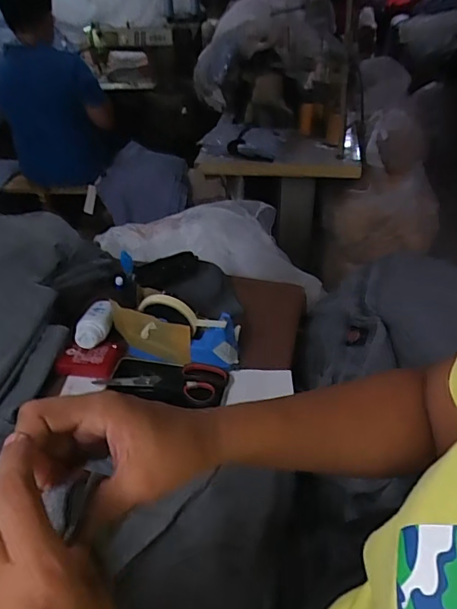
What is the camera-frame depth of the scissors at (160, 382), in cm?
63.2
